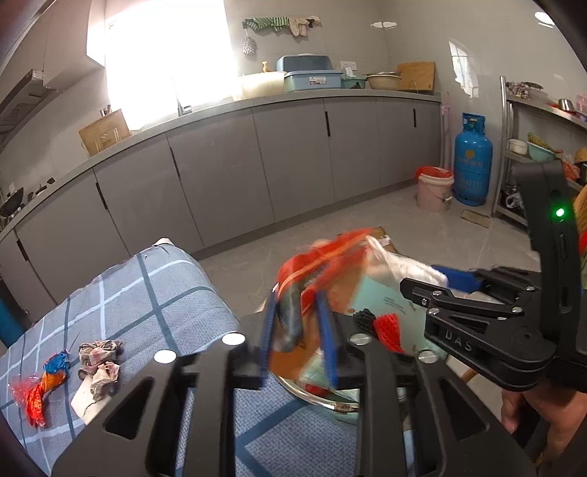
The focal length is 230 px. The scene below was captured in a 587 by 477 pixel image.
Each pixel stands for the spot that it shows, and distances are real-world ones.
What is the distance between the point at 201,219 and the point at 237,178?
282 mm

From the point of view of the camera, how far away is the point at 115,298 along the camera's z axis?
0.284 m

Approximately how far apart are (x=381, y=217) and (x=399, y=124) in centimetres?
71.0

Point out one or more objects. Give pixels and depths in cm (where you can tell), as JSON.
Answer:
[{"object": "orange-red snack wrapper", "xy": [319, 264], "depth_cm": 14.0}, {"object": "checked cloth", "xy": [147, 293], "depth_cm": 29.0}, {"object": "red-blue wrapper", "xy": [44, 385]}]

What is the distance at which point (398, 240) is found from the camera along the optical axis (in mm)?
1117

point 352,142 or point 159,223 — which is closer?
point 159,223

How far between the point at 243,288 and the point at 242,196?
0.467 metres

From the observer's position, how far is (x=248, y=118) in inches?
37.84

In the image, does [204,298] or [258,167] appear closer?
[204,298]

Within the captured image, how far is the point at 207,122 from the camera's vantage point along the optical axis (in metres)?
0.889

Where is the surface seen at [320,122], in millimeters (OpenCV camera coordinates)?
(142, -647, 1110)

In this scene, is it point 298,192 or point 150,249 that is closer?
point 150,249

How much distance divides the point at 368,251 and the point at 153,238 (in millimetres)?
1145

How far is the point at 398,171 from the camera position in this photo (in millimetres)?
1510

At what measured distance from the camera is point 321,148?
1.187 m

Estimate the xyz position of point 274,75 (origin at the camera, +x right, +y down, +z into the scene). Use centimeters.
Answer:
(-10.0, -83.5, 91.6)

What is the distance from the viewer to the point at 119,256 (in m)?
0.961

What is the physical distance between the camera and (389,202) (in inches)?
57.90
